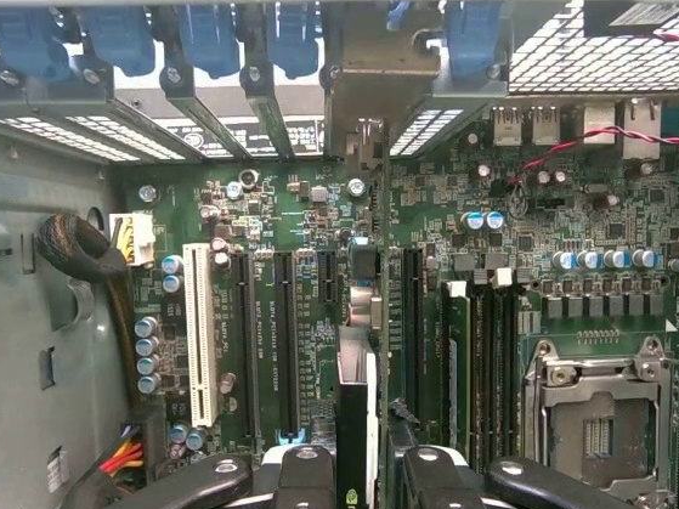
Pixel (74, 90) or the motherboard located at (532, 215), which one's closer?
Pixel (74, 90)
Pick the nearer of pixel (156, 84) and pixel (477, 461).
Pixel (156, 84)
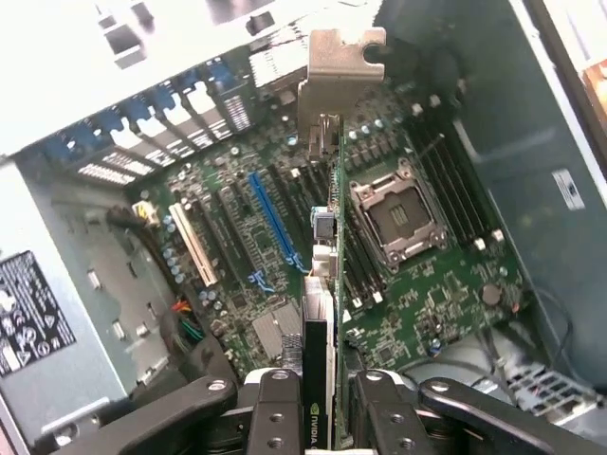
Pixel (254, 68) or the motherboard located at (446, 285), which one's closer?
Pixel (254, 68)
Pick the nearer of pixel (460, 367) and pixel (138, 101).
Pixel (138, 101)
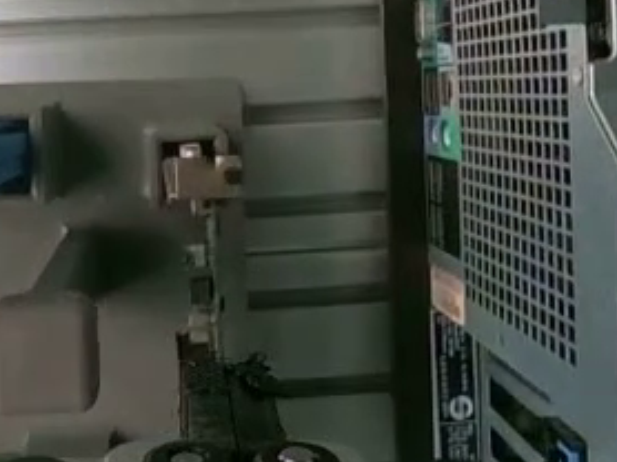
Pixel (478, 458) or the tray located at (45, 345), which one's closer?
The tray located at (45, 345)
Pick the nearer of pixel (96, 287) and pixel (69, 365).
Pixel (69, 365)
